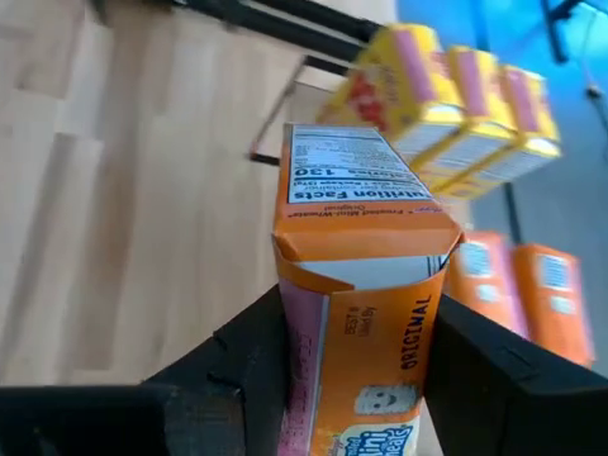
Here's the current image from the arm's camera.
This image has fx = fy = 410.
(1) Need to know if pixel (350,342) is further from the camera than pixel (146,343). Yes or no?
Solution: No
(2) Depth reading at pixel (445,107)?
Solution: 25.9 cm
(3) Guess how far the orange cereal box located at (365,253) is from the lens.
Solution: 7.6 cm
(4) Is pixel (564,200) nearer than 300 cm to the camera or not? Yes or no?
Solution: Yes
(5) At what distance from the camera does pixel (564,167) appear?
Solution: 230.3 cm
